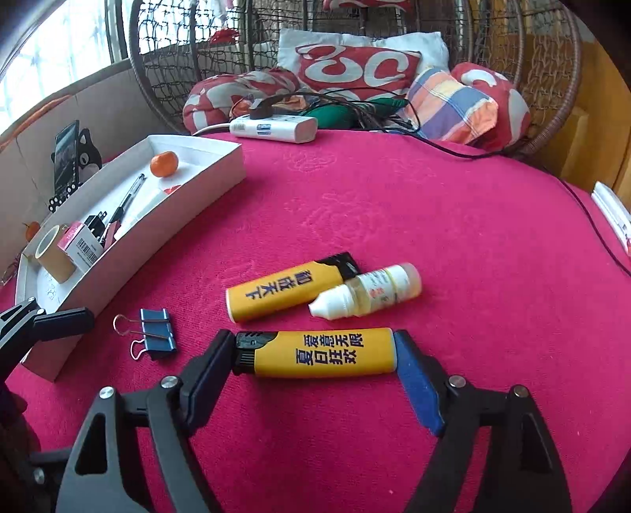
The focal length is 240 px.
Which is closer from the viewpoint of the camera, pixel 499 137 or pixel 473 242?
pixel 473 242

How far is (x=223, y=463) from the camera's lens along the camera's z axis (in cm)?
8.6

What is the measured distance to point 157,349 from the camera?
117 mm

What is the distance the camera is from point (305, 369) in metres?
0.104

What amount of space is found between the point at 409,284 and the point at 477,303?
0.182 feet

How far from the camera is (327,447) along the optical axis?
0.091 m

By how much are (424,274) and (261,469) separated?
0.149m

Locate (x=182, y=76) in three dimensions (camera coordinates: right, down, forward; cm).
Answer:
(-34.2, -49.8, 41.9)

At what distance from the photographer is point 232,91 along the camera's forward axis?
378mm

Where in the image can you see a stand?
(85,146)

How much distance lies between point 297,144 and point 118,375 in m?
0.316

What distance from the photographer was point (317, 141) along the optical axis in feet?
0.953

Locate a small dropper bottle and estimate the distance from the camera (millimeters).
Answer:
[366,294], 123 millimeters

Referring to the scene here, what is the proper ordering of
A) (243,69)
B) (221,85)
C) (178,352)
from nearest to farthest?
1. (178,352)
2. (221,85)
3. (243,69)

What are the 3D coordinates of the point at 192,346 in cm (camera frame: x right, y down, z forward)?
(-7.3, 4.8, 12.9)

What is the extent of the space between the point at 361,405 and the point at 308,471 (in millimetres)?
43

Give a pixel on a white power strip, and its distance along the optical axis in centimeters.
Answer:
(273, 128), 28.2 centimeters

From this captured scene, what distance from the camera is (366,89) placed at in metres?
0.545

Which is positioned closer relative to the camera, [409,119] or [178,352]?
[178,352]

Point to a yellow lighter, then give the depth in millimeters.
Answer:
(323, 351), 107 millimeters

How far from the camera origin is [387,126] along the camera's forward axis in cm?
41.9
